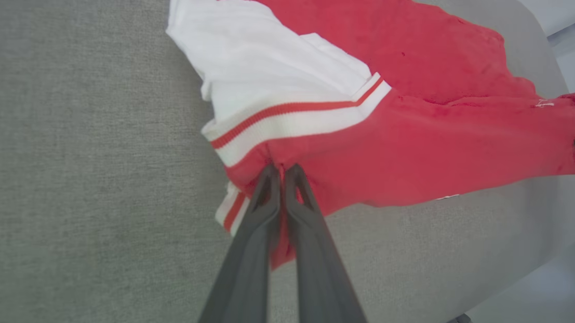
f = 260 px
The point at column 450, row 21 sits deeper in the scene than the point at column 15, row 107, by 16 centimetres.
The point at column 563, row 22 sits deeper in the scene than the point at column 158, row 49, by 59 centimetres.
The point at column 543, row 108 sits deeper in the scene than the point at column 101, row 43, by 10 centimetres.
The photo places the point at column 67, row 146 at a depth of 15 centimetres.
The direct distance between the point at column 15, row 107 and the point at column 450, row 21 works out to 43 centimetres.
